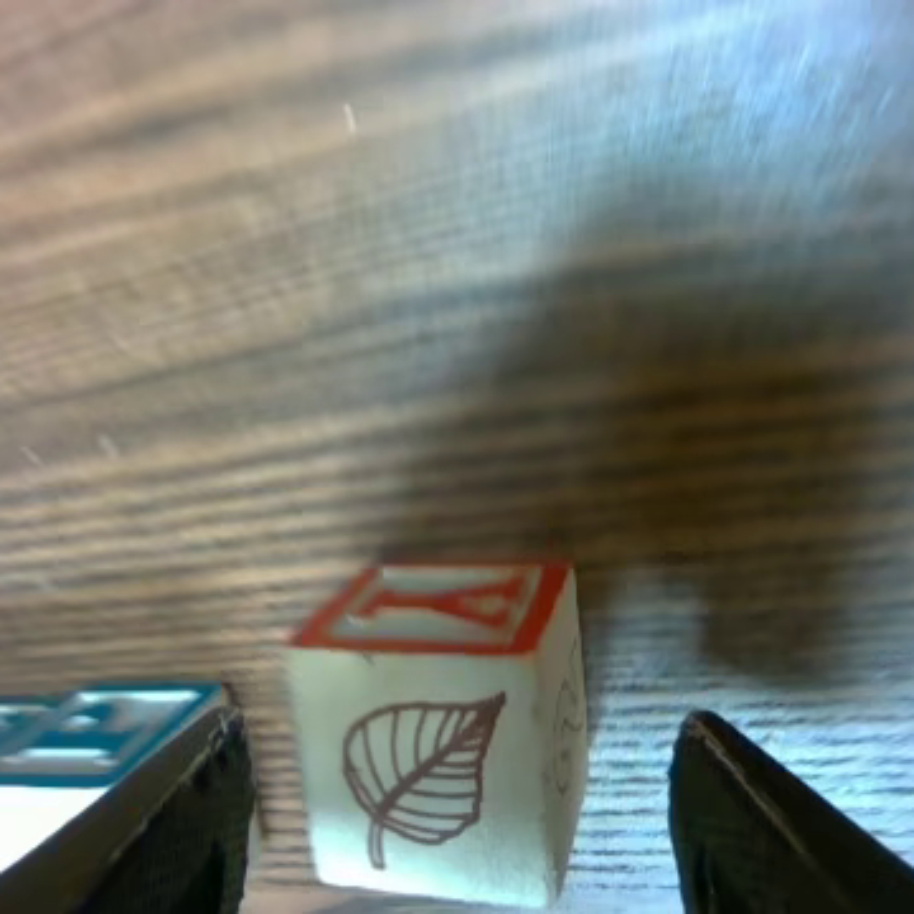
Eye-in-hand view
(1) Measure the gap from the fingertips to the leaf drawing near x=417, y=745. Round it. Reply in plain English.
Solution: approx 0.01 meters
